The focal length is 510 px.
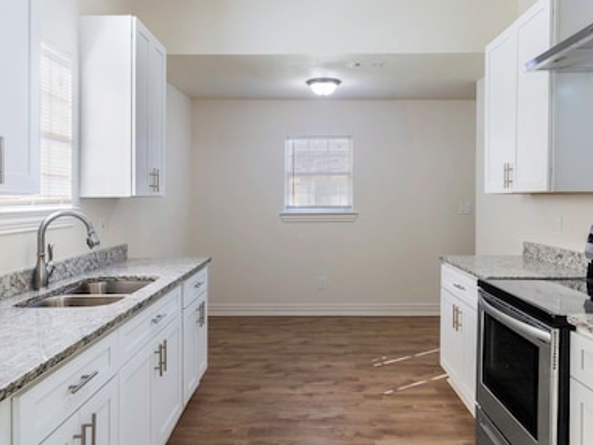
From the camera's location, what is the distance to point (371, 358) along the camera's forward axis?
420 cm

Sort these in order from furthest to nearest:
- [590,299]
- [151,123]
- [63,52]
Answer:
[151,123] → [63,52] → [590,299]

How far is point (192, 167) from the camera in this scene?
18.9 feet

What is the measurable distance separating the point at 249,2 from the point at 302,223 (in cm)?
260

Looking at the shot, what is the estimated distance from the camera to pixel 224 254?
5.82 meters

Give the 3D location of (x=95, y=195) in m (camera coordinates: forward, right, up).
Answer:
(2.99, -1.15, 0.16)

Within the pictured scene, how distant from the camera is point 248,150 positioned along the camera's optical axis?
577 cm

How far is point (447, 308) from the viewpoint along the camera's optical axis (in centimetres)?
339

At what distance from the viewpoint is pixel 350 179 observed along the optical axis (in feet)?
18.9

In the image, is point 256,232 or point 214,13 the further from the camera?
point 256,232

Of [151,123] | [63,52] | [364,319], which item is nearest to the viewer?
[63,52]

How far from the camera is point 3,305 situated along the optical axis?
2078mm

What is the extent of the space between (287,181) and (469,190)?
6.84 ft

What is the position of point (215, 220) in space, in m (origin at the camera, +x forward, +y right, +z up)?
(5.81, -0.91, 0.03)

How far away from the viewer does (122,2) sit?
3.67 m

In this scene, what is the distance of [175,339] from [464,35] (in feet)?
9.70

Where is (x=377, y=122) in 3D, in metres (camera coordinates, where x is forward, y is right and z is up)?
(5.69, 0.93, 1.14)

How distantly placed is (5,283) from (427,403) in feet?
8.12

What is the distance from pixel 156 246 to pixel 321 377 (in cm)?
184

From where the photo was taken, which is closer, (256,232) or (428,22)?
(428,22)

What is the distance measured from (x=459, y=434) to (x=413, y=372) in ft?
3.38

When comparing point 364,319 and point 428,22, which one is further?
point 364,319

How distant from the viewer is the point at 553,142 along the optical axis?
2548 mm
